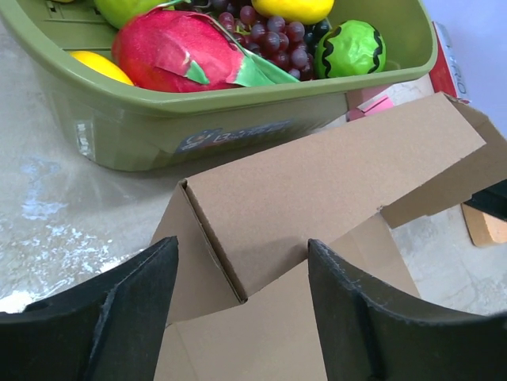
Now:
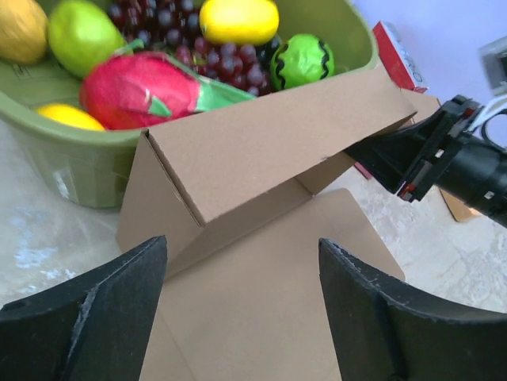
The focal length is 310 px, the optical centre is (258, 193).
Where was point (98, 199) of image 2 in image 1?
[117, 160]
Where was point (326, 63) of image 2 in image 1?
[378, 56]
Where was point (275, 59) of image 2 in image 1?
[323, 43]
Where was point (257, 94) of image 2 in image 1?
[298, 77]
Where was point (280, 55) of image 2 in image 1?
[330, 40]
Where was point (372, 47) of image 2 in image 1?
[433, 46]
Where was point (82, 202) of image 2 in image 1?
[99, 160]
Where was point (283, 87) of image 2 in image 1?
[326, 74]
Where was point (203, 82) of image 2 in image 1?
[245, 54]
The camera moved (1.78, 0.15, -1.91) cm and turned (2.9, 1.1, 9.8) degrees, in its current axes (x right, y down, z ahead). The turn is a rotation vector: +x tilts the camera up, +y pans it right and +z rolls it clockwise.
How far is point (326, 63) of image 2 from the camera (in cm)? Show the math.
Match in image 1: (378, 56)
Lens distortion: small
With the camera's turn undone = (378, 56) rotated by (-2.9, -1.1, -9.8) degrees = (346, 58)
Shift in x = 346 - 326 = 20 px
Pixels from centre = 346 - 258 = 88 px
Depth = (focal length * move right - pixels from centre * move ahead) / shift = (310 * 1.78 - 88 * (-1.91)) / 20 = (551.8 - (-168.08)) / 20 = 719.88 / 20 = 36.0 cm
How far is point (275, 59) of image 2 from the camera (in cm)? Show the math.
Match in image 1: (323, 43)
Lens distortion: small
With the camera's turn undone = (323, 43) rotated by (-2.9, -1.1, -9.8) degrees = (291, 54)
Shift in x = 291 - 275 = 16 px
Pixels from centre = 291 - 258 = 33 px
Depth = (focal length * move right - pixels from centre * move ahead) / shift = (310 * 1.78 - 33 * (-1.91)) / 16 = (551.8 - (-63.03)) / 16 = 614.83 / 16 = 38.4 cm
